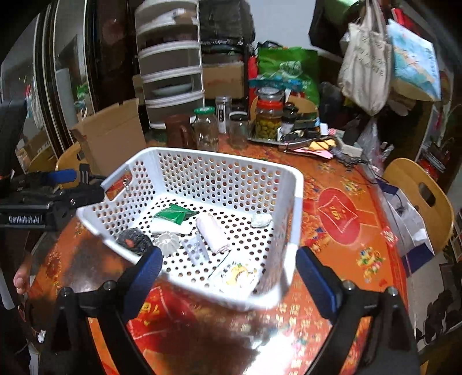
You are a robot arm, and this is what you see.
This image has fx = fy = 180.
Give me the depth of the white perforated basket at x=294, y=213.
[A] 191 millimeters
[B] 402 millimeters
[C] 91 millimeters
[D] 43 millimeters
[A] 191 millimeters
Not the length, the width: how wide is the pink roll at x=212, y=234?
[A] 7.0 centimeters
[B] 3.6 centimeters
[B] 3.6 centimeters
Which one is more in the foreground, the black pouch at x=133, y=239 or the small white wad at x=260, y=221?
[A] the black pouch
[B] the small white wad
[A] the black pouch
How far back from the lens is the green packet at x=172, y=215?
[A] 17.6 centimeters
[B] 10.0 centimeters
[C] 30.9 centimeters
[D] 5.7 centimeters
[C] 30.9 centimeters
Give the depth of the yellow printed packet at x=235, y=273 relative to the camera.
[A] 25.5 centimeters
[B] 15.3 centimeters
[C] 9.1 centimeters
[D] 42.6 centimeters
[A] 25.5 centimeters
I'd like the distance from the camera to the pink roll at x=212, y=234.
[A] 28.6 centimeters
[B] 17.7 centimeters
[A] 28.6 centimeters
